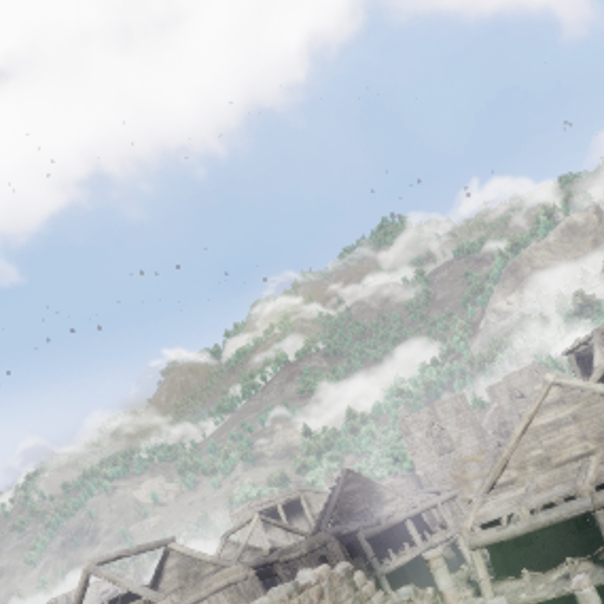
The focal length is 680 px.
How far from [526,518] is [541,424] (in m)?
3.70

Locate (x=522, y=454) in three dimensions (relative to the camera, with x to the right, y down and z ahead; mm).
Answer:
(8060, 5725, 23926)

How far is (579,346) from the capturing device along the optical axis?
4419 cm

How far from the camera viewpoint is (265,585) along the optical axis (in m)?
40.6

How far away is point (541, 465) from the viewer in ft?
77.2

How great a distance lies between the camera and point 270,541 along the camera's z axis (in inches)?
2447

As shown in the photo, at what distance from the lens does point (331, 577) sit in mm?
17852

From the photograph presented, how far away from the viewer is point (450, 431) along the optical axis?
5489 centimetres

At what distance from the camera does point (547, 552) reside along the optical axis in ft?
74.7

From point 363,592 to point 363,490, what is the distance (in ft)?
77.6

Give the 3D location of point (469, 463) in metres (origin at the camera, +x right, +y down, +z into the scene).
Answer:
(13.76, 13.56, 53.78)

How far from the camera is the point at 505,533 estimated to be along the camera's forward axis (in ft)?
70.8

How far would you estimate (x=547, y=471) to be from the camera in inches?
921

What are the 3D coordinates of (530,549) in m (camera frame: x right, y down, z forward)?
(8.23, 9.03, 23.05)
